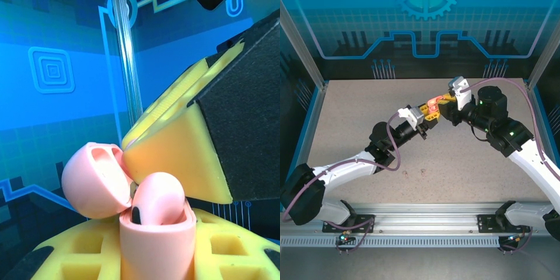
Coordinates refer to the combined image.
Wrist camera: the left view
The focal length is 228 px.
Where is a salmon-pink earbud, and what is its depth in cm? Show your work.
Location: (157, 199)
Edge pixels: (133, 198), (185, 198)
Size in the image = 185 - 133 = 52 px
Physical size ≈ 1.5 cm
Distance = focal length · physical size / size in the image = 228 · 1.5 / 52 = 6.6 cm
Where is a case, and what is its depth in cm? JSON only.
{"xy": [157, 245], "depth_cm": 5.3}
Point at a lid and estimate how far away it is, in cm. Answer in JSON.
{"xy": [93, 181], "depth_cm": 6.1}
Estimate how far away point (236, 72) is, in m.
0.065
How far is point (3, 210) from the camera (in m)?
0.493
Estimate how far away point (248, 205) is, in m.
0.664
